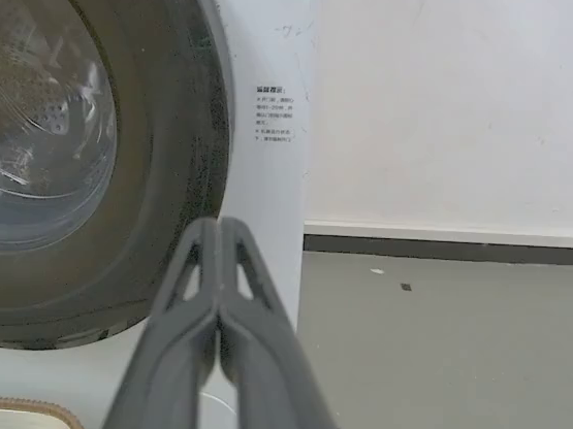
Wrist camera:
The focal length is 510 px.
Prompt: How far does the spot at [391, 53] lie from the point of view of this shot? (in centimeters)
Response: 87.3 centimeters or so.

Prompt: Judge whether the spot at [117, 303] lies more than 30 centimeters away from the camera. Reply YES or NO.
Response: YES

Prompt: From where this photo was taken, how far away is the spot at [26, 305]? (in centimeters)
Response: I'd estimate 46.7 centimeters.

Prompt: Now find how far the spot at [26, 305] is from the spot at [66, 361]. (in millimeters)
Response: About 119 millimeters, straight-line.

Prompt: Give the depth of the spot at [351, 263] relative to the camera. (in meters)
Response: The spot at [351, 263] sits about 1.060 meters away.

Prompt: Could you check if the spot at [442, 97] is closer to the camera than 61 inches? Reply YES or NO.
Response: YES

